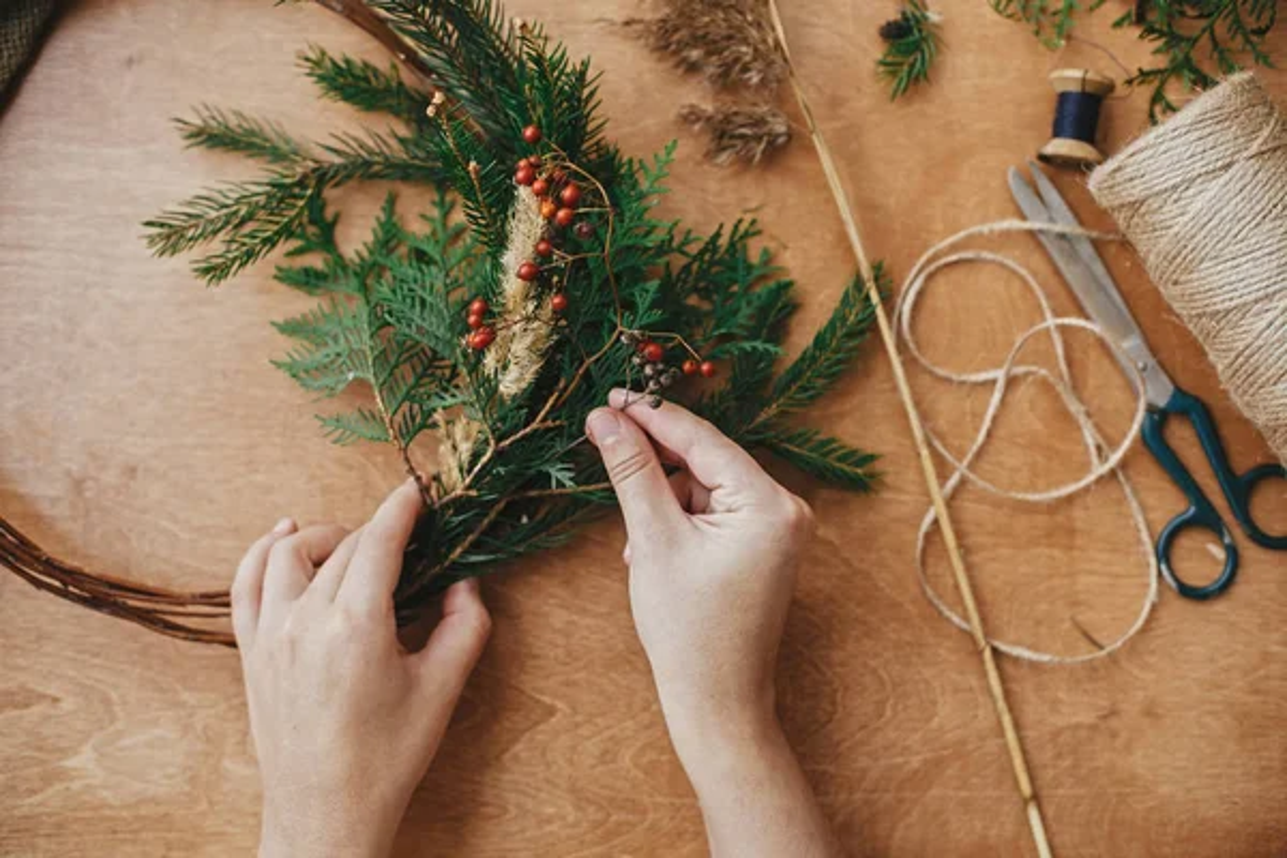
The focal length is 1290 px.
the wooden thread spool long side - 5.1 cm
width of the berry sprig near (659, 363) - 3.4 cm
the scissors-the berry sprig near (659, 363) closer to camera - The berry sprig
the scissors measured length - 24.3 cm
